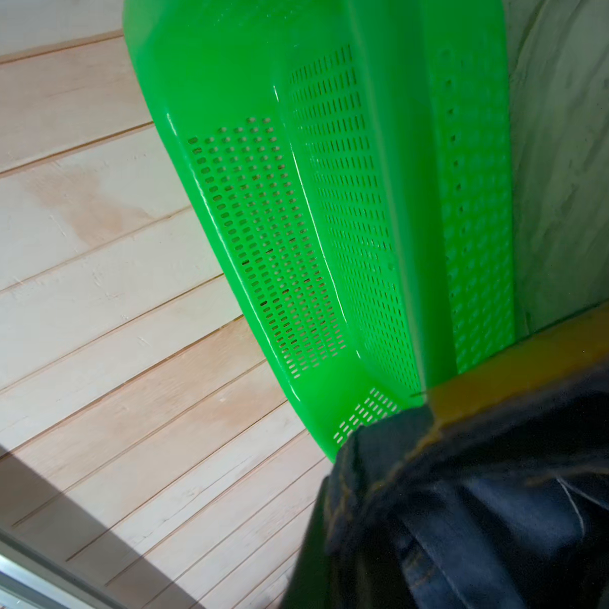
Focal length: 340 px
The side offset from the fingertips to the bright green basket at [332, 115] works out to 0.3 centimetres to the left.
The gripper's remaining advance to be level with the bright green basket is 20.0 centimetres.
In the gripper's camera frame, the direction toward the bright green basket is up.
